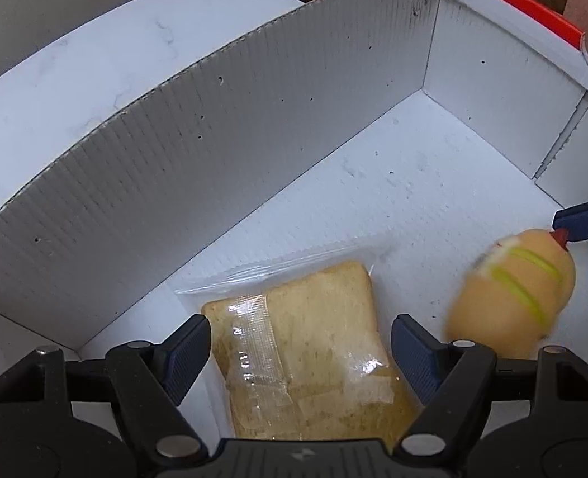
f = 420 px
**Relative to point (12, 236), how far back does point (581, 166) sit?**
64 millimeters

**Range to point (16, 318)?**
151 millimeters

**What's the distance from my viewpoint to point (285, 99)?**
185 millimeters

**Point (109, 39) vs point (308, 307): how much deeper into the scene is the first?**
143 millimeters

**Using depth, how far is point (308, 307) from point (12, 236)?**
125 millimeters

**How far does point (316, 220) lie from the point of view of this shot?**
229 millimeters

